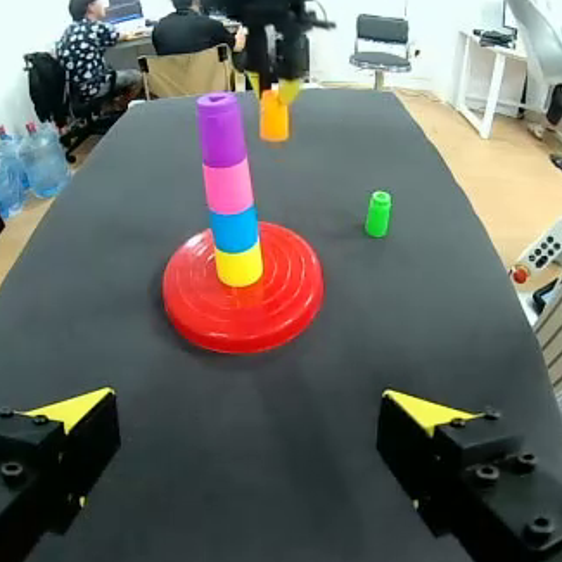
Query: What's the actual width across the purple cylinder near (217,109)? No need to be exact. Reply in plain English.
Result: From the image, the width of the purple cylinder near (217,109) is estimated at 33 mm.
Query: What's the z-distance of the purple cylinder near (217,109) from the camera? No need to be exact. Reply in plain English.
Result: The purple cylinder near (217,109) sits 251 mm from the camera.
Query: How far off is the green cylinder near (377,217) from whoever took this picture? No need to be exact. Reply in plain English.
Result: In this image, the depth of the green cylinder near (377,217) is roughly 420 mm.
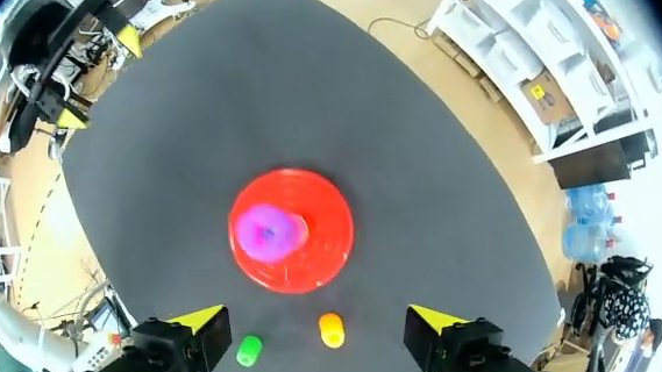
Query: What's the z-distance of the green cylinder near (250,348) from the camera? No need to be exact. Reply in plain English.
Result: The green cylinder near (250,348) sits 302 mm from the camera.
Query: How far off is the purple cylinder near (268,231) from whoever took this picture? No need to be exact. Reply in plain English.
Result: In this image, the depth of the purple cylinder near (268,231) is roughly 134 mm.
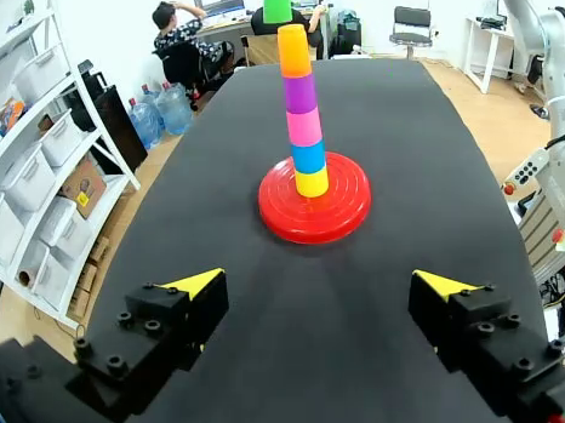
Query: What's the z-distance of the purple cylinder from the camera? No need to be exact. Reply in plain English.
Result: The purple cylinder sits 263 mm from the camera.
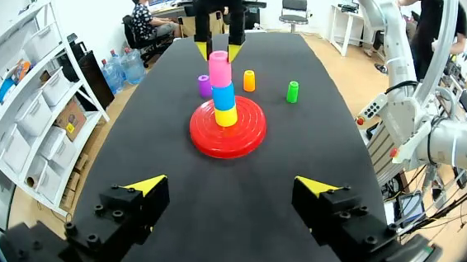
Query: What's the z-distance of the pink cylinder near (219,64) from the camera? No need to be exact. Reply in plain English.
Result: The pink cylinder near (219,64) sits 274 mm from the camera.
